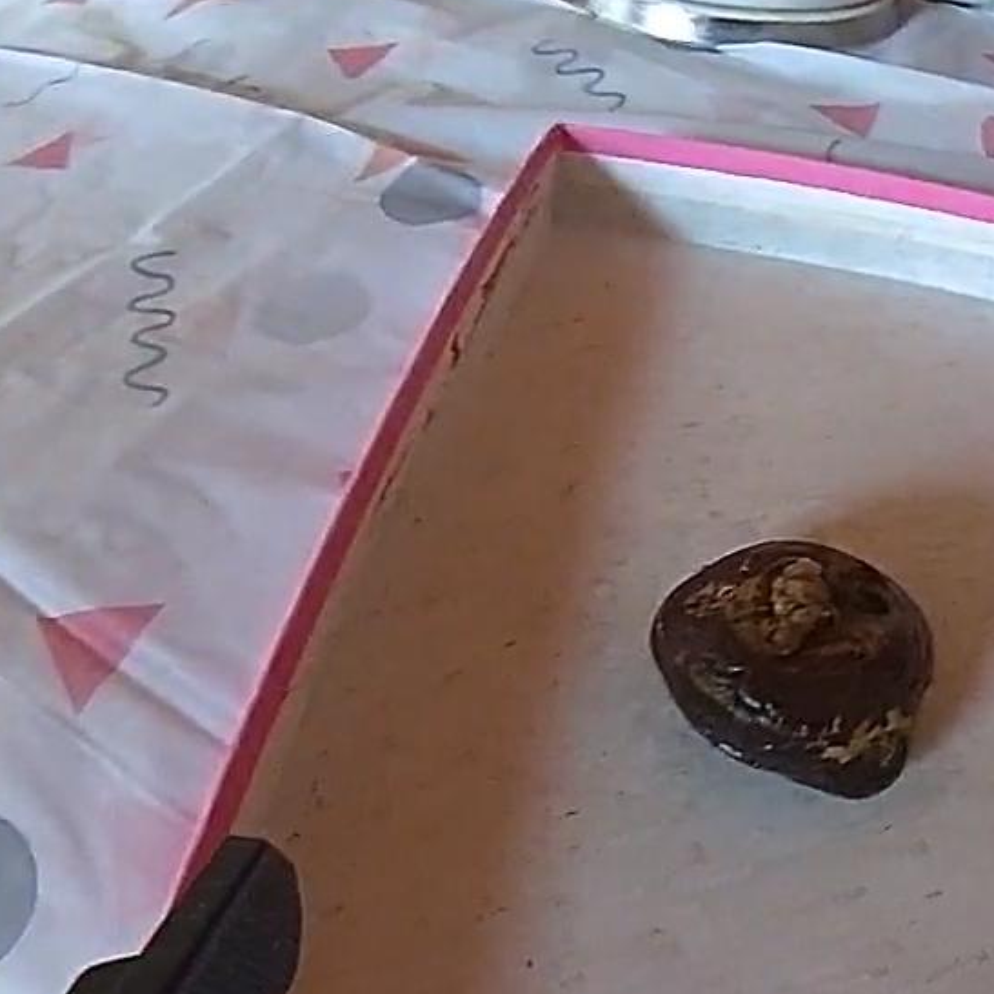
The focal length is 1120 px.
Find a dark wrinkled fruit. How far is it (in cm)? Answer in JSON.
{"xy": [791, 653], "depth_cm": 17.7}
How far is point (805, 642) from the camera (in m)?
0.178
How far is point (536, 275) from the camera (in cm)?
28.0
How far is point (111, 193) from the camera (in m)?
0.303
